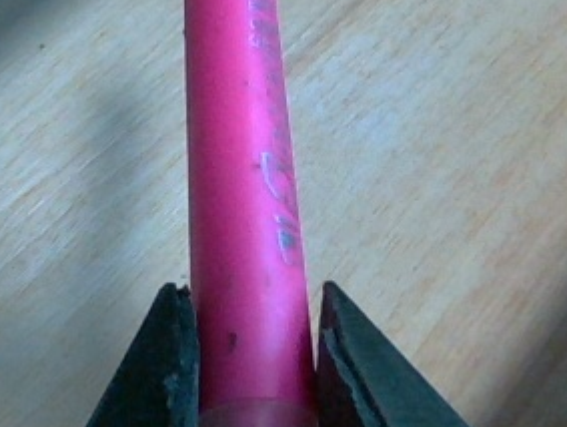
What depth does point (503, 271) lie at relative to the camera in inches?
9.54

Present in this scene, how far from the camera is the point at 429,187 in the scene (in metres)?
0.251

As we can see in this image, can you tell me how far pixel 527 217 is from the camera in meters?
0.250

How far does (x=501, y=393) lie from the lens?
0.227 meters

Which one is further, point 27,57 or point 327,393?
point 27,57

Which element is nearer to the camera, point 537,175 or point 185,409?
point 185,409

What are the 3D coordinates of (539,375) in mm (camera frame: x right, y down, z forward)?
(68, 43, 231)

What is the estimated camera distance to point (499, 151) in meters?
0.259

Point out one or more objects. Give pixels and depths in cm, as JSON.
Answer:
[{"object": "marker", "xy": [243, 133], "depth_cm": 11.2}, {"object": "drawer floor", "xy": [483, 11], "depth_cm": 28.1}]

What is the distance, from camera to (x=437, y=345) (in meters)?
0.231

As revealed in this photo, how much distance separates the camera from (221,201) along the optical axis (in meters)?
0.107

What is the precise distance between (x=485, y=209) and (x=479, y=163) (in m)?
0.015

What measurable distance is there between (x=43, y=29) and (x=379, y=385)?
0.703ft

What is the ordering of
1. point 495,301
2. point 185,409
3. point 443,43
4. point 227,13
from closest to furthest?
1. point 185,409
2. point 227,13
3. point 495,301
4. point 443,43

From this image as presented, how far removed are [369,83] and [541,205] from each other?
0.210 ft

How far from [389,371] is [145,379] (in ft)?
0.083

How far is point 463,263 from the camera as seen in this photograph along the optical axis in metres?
0.242

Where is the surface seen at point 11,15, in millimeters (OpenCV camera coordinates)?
(-93, -68, 261)
